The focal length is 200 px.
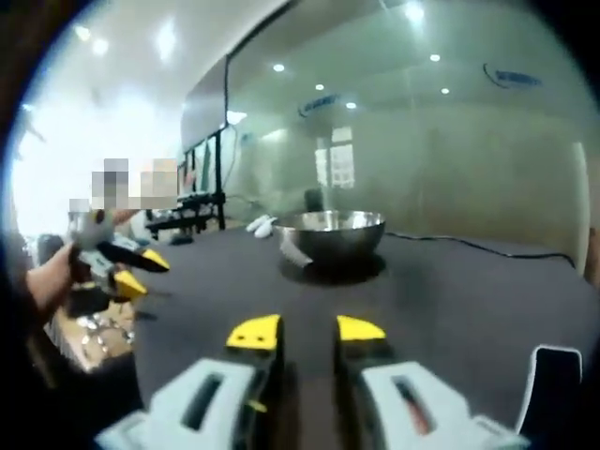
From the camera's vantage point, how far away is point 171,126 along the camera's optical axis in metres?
2.166

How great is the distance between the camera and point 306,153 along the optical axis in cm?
85.7

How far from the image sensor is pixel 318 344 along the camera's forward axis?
0.167m

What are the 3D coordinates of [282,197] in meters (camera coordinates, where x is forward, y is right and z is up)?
(1.026, -0.131, 0.156)

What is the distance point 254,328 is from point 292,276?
252mm

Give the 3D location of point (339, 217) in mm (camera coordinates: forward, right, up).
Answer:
(424, 70, 21)

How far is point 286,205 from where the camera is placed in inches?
40.24

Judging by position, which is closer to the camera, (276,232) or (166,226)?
(276,232)

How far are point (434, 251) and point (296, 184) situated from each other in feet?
2.306

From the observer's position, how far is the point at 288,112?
2.884ft

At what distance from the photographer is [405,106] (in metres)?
0.507

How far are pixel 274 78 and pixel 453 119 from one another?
0.962 metres

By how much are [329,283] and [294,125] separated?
2.690 ft

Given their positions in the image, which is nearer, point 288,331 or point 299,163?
point 288,331

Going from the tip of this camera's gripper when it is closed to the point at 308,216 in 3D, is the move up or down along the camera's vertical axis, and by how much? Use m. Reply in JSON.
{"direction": "up", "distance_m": 0.079}

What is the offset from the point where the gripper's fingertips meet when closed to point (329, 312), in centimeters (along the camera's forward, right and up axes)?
(9.4, 1.5, -4.8)

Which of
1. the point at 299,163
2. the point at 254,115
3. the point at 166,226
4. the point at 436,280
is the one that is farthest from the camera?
the point at 166,226

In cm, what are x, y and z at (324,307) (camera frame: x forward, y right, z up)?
(23.4, 2.2, -10.1)

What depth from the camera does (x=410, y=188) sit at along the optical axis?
0.574 m

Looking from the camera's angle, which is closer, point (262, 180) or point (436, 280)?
point (436, 280)

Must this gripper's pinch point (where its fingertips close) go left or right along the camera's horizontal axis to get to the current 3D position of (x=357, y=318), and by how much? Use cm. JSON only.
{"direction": "right", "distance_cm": 4.6}

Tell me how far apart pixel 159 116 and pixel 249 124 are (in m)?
2.336

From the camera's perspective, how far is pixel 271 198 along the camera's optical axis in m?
1.096

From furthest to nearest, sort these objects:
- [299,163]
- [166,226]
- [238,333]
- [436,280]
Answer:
1. [166,226]
2. [299,163]
3. [436,280]
4. [238,333]

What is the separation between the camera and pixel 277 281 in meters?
0.313

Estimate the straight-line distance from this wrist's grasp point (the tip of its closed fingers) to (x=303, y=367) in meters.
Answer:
0.067

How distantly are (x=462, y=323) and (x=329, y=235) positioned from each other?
20.3cm
